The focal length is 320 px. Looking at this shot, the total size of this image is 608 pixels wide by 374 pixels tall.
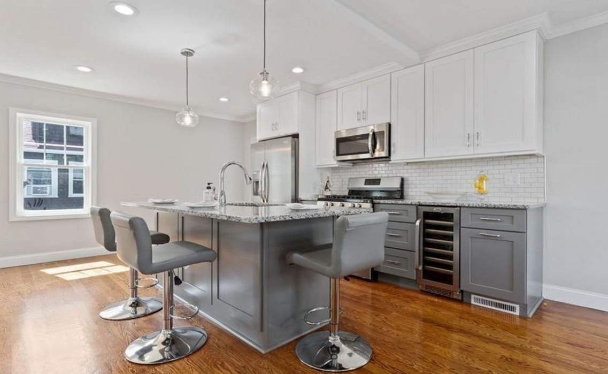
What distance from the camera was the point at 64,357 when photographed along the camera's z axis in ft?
6.45

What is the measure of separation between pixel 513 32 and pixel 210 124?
498cm

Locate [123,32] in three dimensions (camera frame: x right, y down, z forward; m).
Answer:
(-1.66, -1.42, 2.90)

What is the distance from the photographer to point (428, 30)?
298cm

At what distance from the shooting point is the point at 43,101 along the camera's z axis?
4.40 metres

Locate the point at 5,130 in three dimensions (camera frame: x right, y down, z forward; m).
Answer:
(-3.89, -0.74, 4.11)

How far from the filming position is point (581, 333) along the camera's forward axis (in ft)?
7.46

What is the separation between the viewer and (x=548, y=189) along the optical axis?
9.82 ft

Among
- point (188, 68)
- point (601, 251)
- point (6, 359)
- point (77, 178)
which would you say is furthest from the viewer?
point (77, 178)

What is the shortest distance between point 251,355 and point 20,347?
5.07ft

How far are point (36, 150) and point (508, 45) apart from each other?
5.86 m

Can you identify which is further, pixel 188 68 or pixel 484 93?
pixel 188 68

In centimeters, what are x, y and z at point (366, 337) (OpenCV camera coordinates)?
(44, 106, 222)

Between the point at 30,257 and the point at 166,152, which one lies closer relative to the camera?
the point at 30,257

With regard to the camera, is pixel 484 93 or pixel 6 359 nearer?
pixel 6 359

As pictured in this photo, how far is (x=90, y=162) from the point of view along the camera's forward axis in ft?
15.6

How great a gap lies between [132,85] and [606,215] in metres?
5.54

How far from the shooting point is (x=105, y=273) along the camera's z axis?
388cm

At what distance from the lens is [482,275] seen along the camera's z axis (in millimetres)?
2768

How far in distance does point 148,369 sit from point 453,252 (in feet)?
8.49

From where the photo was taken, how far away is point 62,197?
4617 millimetres

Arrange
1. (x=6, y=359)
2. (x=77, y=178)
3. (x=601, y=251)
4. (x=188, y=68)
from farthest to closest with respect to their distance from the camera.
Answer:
(x=77, y=178), (x=188, y=68), (x=601, y=251), (x=6, y=359)

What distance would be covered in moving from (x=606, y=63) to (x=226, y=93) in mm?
4380
